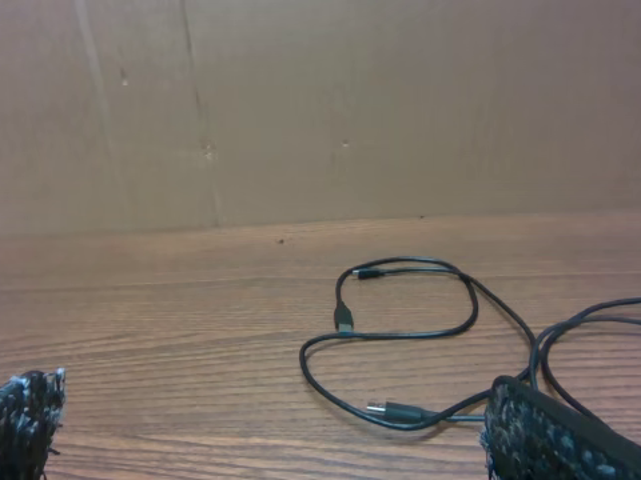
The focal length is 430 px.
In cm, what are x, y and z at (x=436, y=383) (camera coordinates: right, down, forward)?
(8.9, 11.2, 34.6)

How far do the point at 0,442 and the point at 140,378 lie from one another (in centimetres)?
32.4

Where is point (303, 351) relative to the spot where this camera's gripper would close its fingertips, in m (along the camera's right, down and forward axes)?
(-0.006, 0.063, 0.286)

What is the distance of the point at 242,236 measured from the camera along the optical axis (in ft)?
1.998

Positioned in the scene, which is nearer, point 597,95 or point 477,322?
point 477,322

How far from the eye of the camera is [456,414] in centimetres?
31.9

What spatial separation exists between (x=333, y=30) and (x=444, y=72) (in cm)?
14.7

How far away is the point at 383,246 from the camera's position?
0.558 m

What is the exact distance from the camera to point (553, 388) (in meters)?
0.337

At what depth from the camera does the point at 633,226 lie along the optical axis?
1.864 feet

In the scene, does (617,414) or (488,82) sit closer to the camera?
(617,414)

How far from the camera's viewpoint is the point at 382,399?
33.4 cm

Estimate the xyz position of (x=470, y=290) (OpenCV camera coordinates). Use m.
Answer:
(0.151, 0.051, 0.458)

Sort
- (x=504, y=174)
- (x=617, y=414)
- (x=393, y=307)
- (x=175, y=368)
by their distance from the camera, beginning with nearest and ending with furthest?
(x=617, y=414)
(x=175, y=368)
(x=393, y=307)
(x=504, y=174)

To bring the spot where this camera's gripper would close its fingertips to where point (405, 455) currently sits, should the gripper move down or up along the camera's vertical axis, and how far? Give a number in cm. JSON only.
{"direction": "down", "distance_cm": 10.7}

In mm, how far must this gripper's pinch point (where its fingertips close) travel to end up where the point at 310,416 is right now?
247

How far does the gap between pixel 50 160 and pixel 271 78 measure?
356mm

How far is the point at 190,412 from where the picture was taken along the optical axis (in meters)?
0.327

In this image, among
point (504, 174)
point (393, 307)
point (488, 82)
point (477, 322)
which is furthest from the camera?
point (504, 174)

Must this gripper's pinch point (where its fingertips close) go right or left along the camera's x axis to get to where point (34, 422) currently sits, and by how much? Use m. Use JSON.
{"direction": "left", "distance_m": 0.045}

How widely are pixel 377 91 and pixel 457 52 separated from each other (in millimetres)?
103

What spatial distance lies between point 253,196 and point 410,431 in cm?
40.7

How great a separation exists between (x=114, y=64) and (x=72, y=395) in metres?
0.426

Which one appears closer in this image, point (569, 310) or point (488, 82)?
point (569, 310)

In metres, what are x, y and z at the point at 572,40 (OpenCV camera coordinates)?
(0.294, -0.235, 0.536)

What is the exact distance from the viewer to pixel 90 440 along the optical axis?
306 millimetres

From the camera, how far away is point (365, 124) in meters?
0.580
